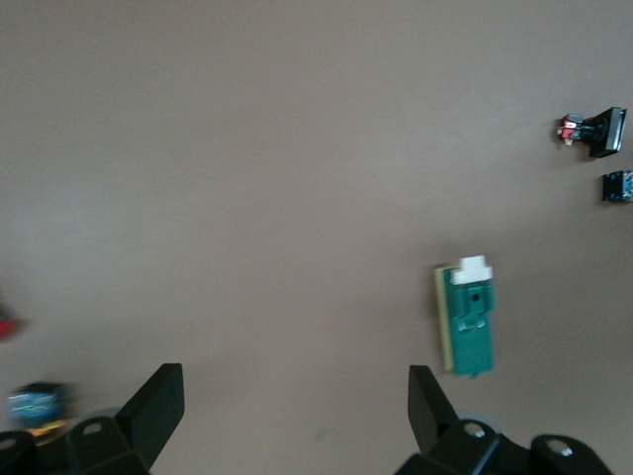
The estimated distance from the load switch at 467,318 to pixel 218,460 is thirty-two centimetres.
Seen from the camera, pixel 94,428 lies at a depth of eleven centimetres.
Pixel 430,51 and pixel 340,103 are twelve centimetres apart.
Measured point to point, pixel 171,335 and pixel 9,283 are eighteen centimetres apart.
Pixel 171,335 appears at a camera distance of forty-two centimetres.
